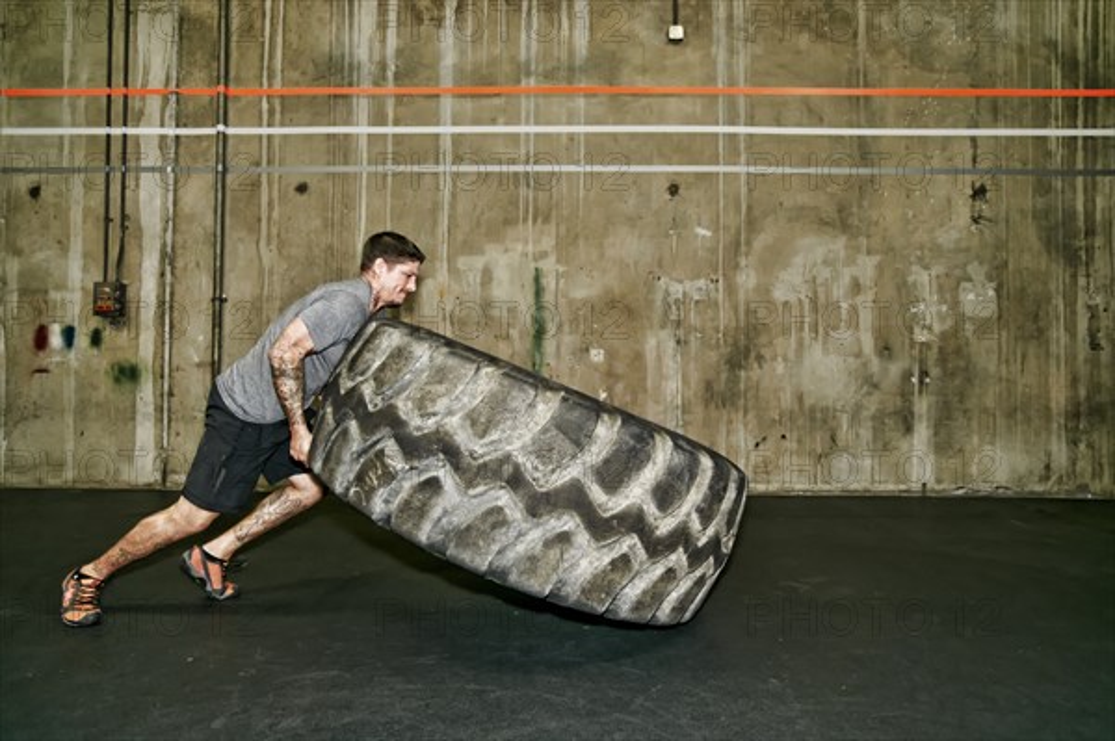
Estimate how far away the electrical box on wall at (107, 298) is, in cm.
379.5
